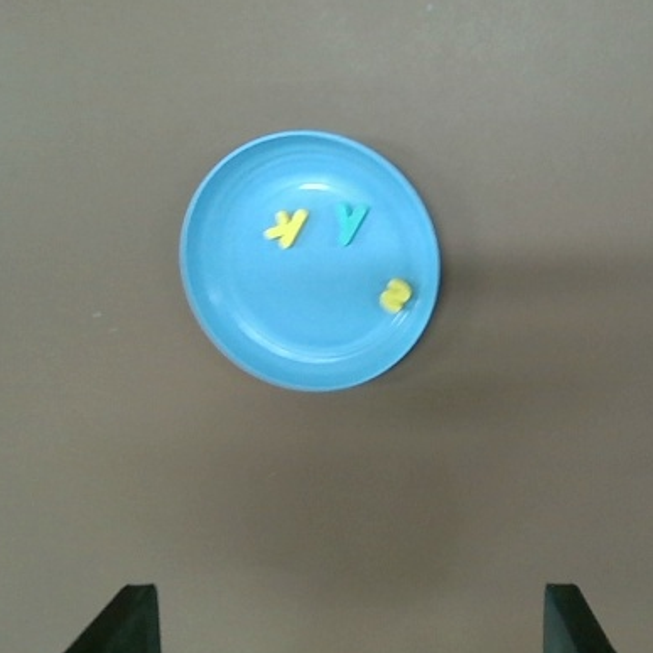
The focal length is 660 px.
the blue plate at (319, 309) distance to camera - 52 cm
the blue plate at (319, 309) width - 20 cm
